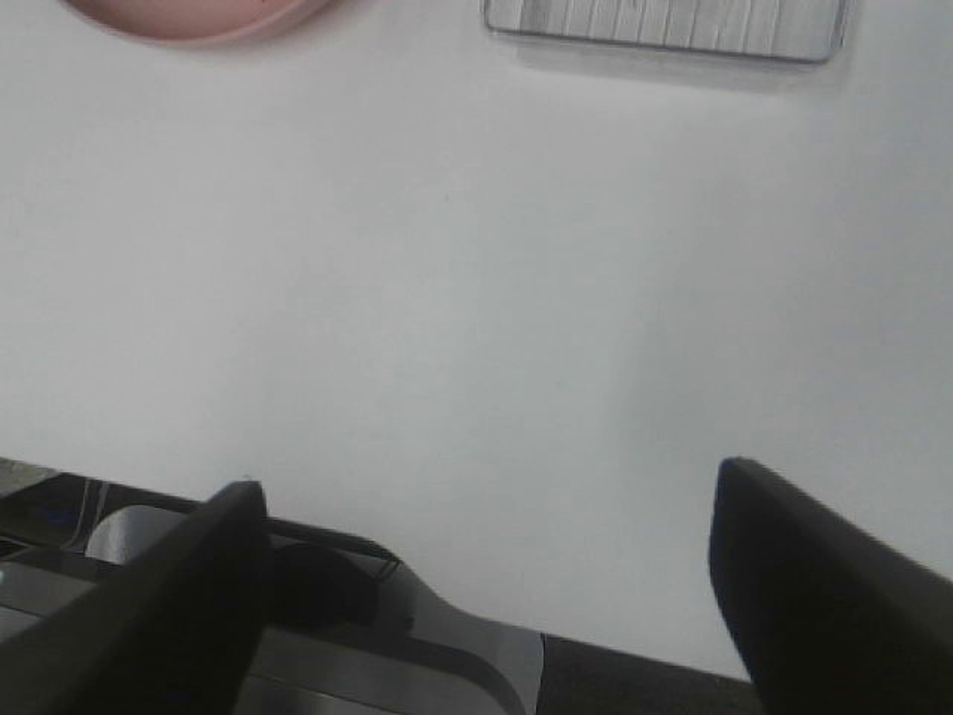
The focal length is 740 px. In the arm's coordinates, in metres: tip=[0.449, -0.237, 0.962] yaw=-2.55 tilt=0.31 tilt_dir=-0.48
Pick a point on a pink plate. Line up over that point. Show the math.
Pink plate: pixel (146, 26)
Where the gripper would land: (536, 354)
Error right in the picture ≈ -0.186 m
Error up in the picture ≈ 0.149 m
Picture right, in the arm's axes = (cos(yaw), sin(yaw)) = (cos(-2.55), sin(-2.55)) = (-0.830, -0.558)
Picture up, in the arm's axes = (-sin(yaw), cos(yaw)) = (0.558, -0.830)
Move = error right × picture right + error up × picture up = -0.186 × (-0.830, -0.558) + 0.149 × (0.558, -0.830) = (0.238, -0.020) m
Target = tip + move = (0.449, -0.237) + (0.238, -0.020) = (0.687, -0.257) m
Distance to move = √(0.238² + (-0.020)²) = 0.239 m
Lined up already (within 0.02 m)? 0.239 ≥ 0.02, so no
